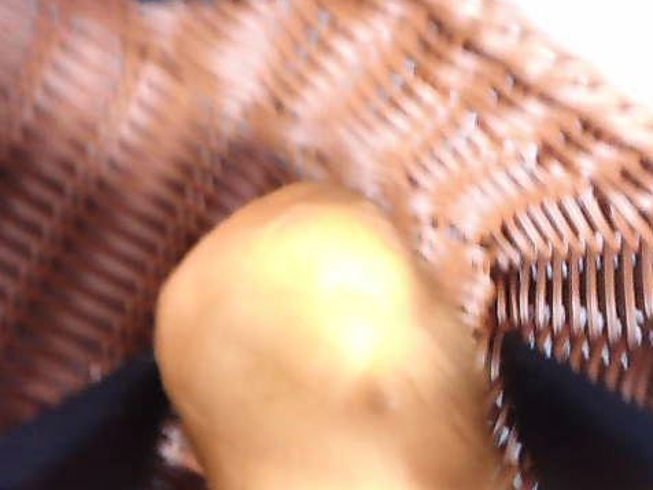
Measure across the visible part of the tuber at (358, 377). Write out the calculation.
Actual span ~ 5.1 cm
Edge pixels: (179, 415), (478, 352)
Span in the image = sqrt((478 - 179)**2 + (415 - 352)**2) = 306 px
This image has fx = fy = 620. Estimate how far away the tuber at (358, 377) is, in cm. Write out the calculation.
Distance = focal length * actual span / span in the image = 620 * 5.1 / 306 = 10.3 cm
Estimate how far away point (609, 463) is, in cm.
9.3
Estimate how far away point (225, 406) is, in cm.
9.6
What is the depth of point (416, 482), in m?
0.096
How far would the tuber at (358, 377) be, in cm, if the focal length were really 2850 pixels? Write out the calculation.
Distance = focal length * actual span / span in the image = 2850 * 5.1 / 306 = 47.5 cm
